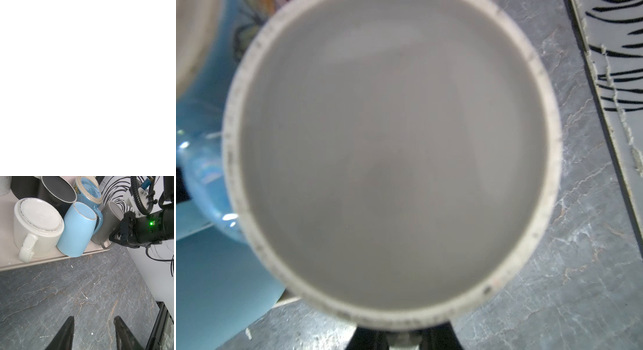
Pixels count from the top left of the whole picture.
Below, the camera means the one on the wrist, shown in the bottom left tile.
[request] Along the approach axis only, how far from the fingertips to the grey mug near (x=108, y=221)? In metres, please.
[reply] Around 0.25 metres to go.
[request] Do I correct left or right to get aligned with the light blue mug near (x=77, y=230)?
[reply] Left, no doubt.
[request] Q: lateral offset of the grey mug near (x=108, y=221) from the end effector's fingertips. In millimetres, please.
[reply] Roughly 43 millimetres right for the grey mug near (x=108, y=221).
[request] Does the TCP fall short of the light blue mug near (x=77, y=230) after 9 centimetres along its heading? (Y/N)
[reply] Y
